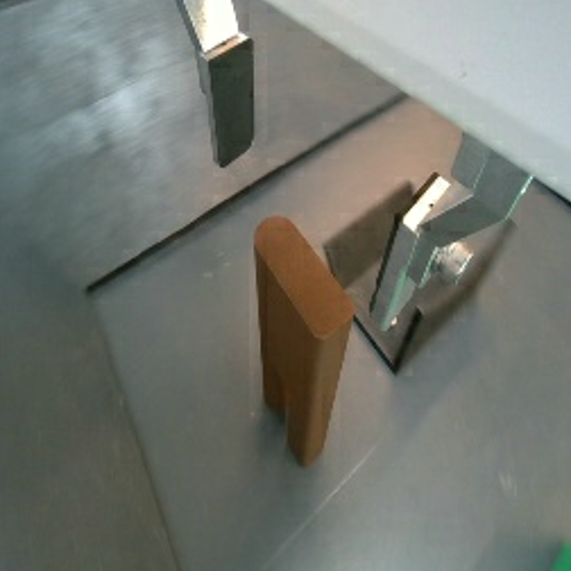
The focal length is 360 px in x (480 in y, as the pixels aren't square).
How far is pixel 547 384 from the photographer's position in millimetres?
315

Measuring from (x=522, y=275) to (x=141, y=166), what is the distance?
1.322 feet

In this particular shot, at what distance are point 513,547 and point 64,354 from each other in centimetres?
35.7

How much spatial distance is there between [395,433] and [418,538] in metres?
0.059

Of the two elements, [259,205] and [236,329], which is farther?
[259,205]

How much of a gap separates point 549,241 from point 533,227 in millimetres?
19

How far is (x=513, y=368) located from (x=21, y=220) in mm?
460

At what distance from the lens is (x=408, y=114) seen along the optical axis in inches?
19.51

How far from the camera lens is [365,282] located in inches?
13.97

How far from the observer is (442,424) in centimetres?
29.7

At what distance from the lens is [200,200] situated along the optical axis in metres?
0.390

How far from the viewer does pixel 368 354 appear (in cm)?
32.6

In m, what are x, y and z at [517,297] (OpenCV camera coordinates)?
(0.233, 0.009, 0.357)

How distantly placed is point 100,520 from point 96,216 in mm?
217

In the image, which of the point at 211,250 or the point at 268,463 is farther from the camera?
the point at 211,250

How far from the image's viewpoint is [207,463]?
0.918 ft

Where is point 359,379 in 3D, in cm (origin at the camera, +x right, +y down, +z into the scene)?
(6.5, 6.2, 31.5)

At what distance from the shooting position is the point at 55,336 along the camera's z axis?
0.930 ft

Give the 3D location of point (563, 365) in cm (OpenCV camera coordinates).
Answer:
(25.2, 5.5, 32.4)

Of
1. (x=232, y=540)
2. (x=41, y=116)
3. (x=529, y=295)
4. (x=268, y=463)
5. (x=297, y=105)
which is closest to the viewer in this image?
(x=232, y=540)

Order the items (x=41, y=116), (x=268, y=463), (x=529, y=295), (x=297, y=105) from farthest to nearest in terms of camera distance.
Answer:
(x=297, y=105), (x=529, y=295), (x=41, y=116), (x=268, y=463)

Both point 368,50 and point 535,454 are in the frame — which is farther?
point 535,454

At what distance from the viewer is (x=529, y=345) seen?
33.3 centimetres
